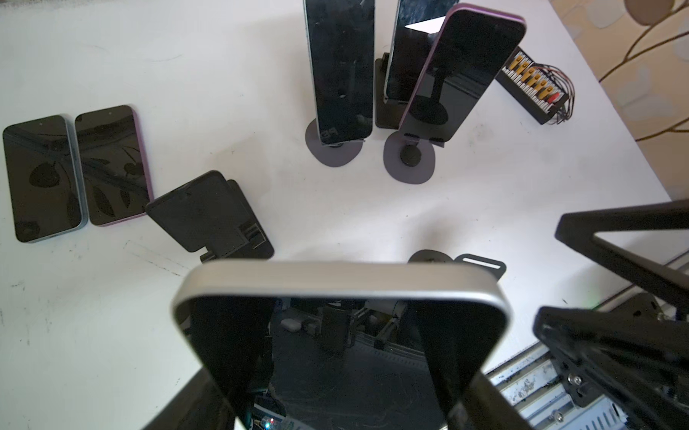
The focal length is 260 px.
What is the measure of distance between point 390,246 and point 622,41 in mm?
599

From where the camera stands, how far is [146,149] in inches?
13.53

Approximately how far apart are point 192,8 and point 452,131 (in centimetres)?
43.9

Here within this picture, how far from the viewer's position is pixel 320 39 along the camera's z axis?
25.2 cm

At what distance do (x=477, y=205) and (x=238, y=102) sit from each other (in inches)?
15.29

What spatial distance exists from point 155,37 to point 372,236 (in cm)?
43.0

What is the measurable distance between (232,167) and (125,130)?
0.476ft

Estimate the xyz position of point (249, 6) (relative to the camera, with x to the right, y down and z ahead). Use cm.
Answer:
(-15.7, -32.2, 41.4)

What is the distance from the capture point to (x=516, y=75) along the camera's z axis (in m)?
0.439

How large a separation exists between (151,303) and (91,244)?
0.337 ft

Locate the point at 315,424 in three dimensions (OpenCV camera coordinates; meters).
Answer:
(-0.011, 0.076, 0.099)

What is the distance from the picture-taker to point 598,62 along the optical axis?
20.81 inches

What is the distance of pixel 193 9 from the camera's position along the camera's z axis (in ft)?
1.307

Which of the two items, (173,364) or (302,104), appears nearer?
(173,364)

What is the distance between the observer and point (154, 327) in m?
0.301

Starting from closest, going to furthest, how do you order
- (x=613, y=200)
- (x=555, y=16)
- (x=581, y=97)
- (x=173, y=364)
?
(x=173, y=364), (x=613, y=200), (x=581, y=97), (x=555, y=16)

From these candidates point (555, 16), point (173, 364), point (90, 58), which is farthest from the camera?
point (555, 16)

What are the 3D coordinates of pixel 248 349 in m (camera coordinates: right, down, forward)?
(-0.026, 0.035, 0.071)

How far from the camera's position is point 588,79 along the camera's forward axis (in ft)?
1.574

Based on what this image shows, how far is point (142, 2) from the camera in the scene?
389 millimetres

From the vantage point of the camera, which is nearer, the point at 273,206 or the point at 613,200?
the point at 273,206

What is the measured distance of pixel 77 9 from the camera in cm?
37.1

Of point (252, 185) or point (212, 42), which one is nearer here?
point (252, 185)
